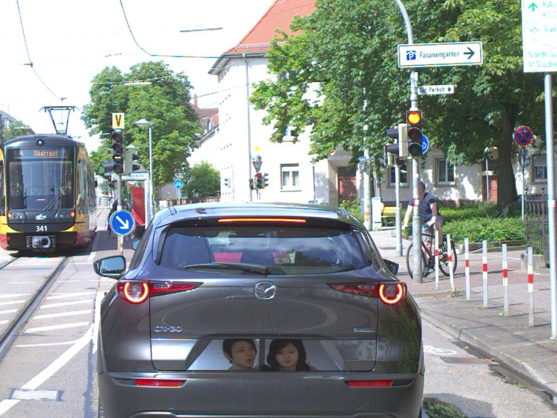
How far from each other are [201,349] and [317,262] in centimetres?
105

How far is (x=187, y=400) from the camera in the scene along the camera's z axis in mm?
8059

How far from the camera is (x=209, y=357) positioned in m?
8.07

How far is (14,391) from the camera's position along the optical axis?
12573 mm

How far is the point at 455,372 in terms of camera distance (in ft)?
48.9

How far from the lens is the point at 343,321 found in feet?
26.8

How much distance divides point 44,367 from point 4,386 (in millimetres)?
1656

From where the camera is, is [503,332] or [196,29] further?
[196,29]

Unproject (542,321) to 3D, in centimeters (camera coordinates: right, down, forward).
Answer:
(300, 128, 1809)

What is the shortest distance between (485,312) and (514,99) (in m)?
26.8

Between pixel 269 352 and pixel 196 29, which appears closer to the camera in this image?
pixel 269 352

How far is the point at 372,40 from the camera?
47.5 metres

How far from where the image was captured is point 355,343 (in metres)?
8.18

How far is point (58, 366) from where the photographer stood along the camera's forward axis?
14654 millimetres

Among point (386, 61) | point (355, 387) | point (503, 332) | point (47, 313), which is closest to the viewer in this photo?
point (355, 387)

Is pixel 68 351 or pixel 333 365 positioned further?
pixel 68 351

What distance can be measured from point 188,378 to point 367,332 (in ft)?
3.16

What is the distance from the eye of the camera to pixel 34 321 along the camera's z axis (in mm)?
19688

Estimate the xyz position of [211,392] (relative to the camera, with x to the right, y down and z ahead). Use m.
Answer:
(-0.34, 0.93, 8.05)

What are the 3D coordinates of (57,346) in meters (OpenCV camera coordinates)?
(-2.32, 1.43, 16.53)

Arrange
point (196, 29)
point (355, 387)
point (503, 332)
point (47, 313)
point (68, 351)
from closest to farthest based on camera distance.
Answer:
point (355, 387) < point (68, 351) < point (503, 332) < point (47, 313) < point (196, 29)

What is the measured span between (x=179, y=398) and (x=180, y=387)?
68 millimetres

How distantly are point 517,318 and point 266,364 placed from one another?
37.6 ft
